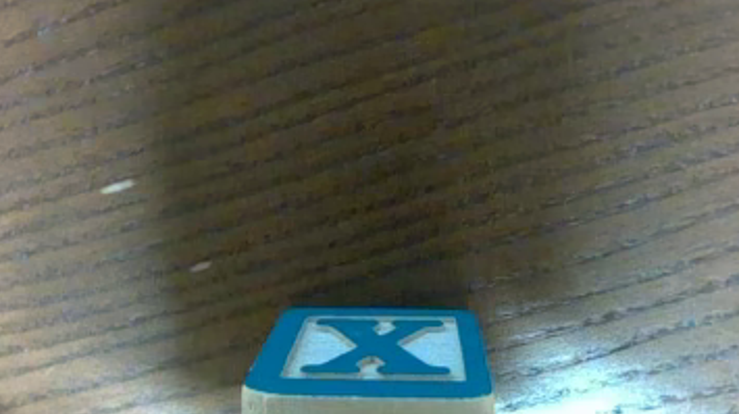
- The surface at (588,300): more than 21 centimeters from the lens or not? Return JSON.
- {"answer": false}
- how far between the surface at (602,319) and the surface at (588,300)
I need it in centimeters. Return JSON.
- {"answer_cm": 0.4}
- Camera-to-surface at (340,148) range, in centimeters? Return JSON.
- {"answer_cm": 10.1}
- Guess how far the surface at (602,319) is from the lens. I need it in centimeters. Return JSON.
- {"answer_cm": 10.3}
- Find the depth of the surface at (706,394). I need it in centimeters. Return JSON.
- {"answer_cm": 10.4}
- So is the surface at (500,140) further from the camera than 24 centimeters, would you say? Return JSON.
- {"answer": false}
